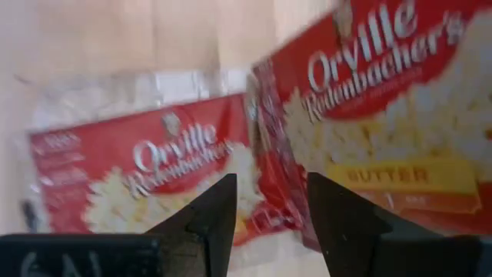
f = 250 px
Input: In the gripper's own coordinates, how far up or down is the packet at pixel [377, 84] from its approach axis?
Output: up by 4.2cm
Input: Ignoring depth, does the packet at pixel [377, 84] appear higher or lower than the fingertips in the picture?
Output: higher
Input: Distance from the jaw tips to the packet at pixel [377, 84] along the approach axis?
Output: 0.6cm
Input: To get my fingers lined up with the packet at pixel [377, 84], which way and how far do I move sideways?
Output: right by 4.2cm
